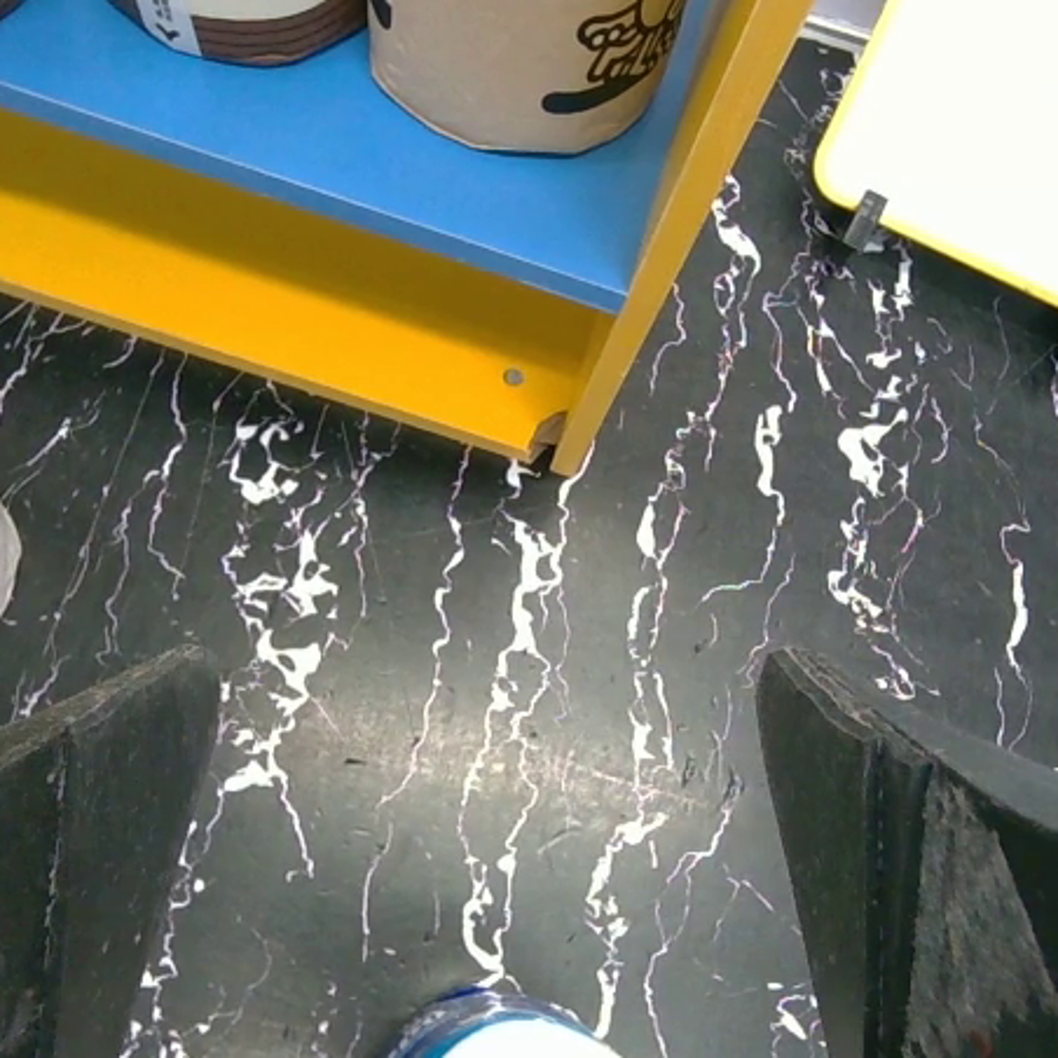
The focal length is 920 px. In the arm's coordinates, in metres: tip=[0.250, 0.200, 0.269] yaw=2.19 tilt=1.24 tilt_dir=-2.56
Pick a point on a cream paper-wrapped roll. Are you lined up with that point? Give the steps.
Cream paper-wrapped roll: at (506, 71)
Going straight down, the gripper lands at: (432, 812)
Error right in the picture: about 0.010 m
Error up in the picture: about 0.208 m
Picture right, in the arm's axes = (cos(yaw), sin(yaw)) = (cos(2.19), sin(2.19)) = (-0.580, 0.814)
Picture up, in the arm's axes = (-sin(yaw), cos(yaw)) = (-0.814, -0.580)
Move = error right * picture right + error up * picture up = 0.010 * (-0.580, 0.814) + 0.208 * (-0.814, -0.580) = (-0.175, -0.112) m
Target = tip + move = (0.250, 0.200) + (-0.175, -0.112) = (0.075, 0.088) m
Length of the move = sqrt((-0.175)^2 + (-0.112)^2) = 0.208 m
Lined up (within 0.02 m)? 0.208 >= 0.02, so no
